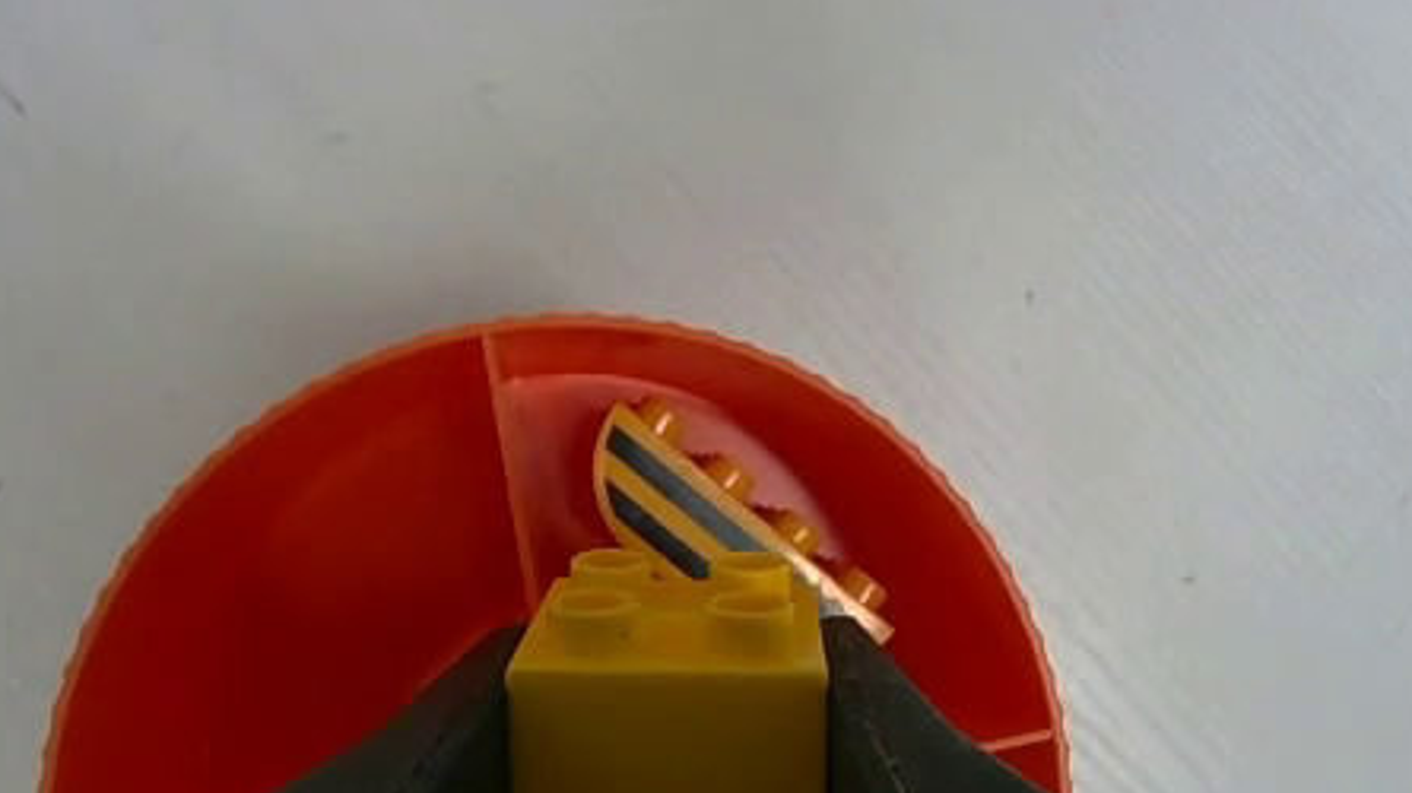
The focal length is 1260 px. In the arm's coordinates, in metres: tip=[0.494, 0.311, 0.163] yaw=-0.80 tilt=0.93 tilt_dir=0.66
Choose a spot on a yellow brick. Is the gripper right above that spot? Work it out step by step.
Yellow brick: at (671, 715)
Going straight down, the gripper lands at: (679, 646)
Error right in the picture ~ -0.004 m
Error up in the picture ~ -0.004 m
Picture right, in the arm's axes = (cos(yaw), sin(yaw)) = (cos(-0.80), sin(-0.80)) = (0.697, -0.717)
Picture up, in the arm's axes = (-sin(yaw), cos(yaw)) = (0.717, 0.697)
Move = error right * picture right + error up * picture up = -0.004 * (0.697, -0.717) + (-0.004) * (0.717, 0.697) = (-0.006, 0.000) m
New position = tip + move = (0.494, 0.311) + (-0.006, 0.000) = (0.488, 0.311) m
Length of the move = sqrt((-0.006)**2 + 0.000**2) = 0.006 m
Lined up (within 0.02 m)? 0.006 < 0.02, so yes
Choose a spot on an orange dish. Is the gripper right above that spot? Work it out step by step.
Orange dish: at (211, 588)
Going straight down, the gripper lands at: (679, 646)
Error right in the picture ~ -0.067 m
Error up in the picture ~ 0.006 m
Picture right, in the arm's axes = (cos(yaw), sin(yaw)) = (cos(-0.80), sin(-0.80)) = (0.697, -0.717)
Picture up, in the arm's axes = (-sin(yaw), cos(yaw)) = (0.717, 0.697)
Move = error right * picture right + error up * picture up = -0.067 * (0.697, -0.717) + 0.006 * (0.717, 0.697) = (-0.042, 0.052) m
New position = tip + move = (0.494, 0.311) + (-0.042, 0.052) = (0.452, 0.363) m
Length of the move = sqrt((-0.042)**2 + 0.052**2) = 0.067 m
Lined up (within 0.02 m)? 0.067 >= 0.02, so no
